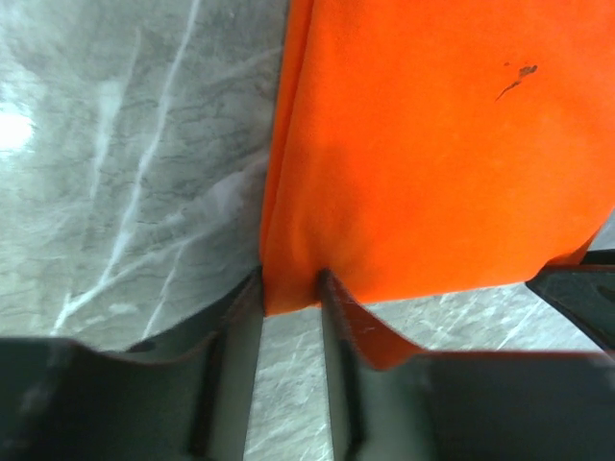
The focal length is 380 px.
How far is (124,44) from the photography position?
0.094 metres

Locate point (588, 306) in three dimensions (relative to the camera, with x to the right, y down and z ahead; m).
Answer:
(0.150, 0.039, 0.197)

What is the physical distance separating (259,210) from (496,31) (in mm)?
101

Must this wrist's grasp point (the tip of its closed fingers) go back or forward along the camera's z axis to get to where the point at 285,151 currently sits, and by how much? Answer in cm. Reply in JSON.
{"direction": "back", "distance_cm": 2.6}

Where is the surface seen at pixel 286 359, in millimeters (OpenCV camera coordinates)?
(-10, 63, 187)

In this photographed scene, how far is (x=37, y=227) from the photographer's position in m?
0.108

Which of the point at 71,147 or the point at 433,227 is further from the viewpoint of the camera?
the point at 433,227

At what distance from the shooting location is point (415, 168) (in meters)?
0.144

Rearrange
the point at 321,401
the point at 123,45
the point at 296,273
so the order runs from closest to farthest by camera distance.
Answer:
the point at 123,45 < the point at 296,273 < the point at 321,401

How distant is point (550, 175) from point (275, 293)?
5.23 inches

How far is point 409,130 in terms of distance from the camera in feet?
0.442

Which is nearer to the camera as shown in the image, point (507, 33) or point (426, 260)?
point (507, 33)

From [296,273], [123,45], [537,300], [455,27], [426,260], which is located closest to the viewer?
[123,45]

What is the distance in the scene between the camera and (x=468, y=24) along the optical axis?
121 millimetres

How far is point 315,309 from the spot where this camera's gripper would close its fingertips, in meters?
0.034

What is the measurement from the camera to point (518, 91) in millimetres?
141

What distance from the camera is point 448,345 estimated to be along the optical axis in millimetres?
250

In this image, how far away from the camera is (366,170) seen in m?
0.137

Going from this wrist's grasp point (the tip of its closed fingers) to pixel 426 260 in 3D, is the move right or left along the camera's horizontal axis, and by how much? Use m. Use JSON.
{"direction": "right", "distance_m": 0.060}

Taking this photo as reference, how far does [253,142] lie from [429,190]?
74 millimetres

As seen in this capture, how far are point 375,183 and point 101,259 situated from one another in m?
0.098

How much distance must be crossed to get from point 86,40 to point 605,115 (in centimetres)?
19.5

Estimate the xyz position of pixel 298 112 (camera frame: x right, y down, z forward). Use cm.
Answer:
(-0.2, -3.8, 11.8)

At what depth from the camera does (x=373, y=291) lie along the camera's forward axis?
6.58 inches

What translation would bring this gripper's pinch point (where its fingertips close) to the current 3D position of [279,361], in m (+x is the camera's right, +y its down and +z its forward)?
(-0.007, 0.046, 0.036)

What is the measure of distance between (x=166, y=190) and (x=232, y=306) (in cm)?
4.4
